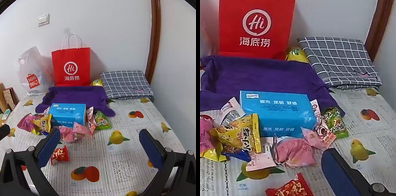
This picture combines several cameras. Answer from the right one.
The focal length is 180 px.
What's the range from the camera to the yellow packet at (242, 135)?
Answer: approx. 0.275 m
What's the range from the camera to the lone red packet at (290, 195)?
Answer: approx. 0.251 m
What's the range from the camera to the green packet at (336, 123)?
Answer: approx. 0.402 m
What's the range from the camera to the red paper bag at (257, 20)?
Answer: approx. 0.486 m
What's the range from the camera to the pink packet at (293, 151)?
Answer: approx. 0.304 m
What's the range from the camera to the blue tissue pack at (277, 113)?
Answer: approx. 0.343 m
